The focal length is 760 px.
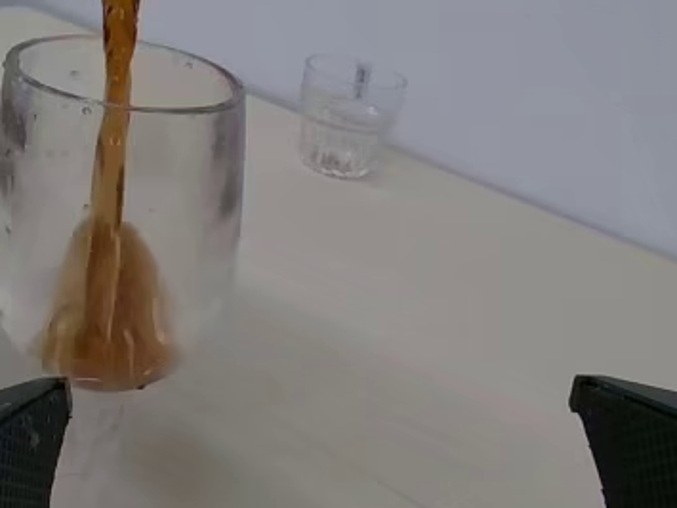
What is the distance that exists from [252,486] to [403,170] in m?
0.407

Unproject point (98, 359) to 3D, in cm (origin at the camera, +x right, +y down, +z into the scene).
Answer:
(-6.4, 2.8, 19.4)

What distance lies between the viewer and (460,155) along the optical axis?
684 millimetres

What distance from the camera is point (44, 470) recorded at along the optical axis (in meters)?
0.086

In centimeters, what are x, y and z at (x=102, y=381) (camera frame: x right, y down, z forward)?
(-6.5, 3.5, 19.8)

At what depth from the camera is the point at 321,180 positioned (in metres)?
0.611

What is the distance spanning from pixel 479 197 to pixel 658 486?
584mm

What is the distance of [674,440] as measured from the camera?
3.27 inches

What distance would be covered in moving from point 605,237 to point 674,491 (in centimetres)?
59.0

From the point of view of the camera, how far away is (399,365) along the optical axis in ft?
1.360

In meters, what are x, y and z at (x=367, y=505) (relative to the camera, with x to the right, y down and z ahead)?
(0.013, 0.108, 0.319)

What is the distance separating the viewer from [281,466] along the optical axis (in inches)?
12.82

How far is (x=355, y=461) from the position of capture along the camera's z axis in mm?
341

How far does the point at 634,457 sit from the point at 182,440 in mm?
262

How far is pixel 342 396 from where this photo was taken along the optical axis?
0.379 m

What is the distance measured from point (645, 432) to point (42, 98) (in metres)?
0.140

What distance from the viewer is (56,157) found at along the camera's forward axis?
0.567 feet
